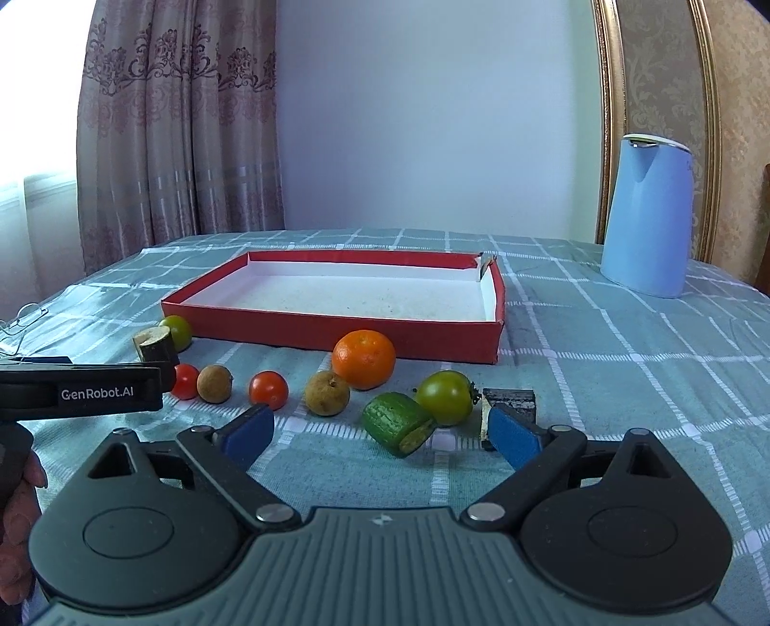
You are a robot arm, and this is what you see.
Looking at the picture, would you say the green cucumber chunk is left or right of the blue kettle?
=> left
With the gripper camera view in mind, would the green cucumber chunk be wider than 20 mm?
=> yes
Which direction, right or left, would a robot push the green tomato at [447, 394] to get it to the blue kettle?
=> right
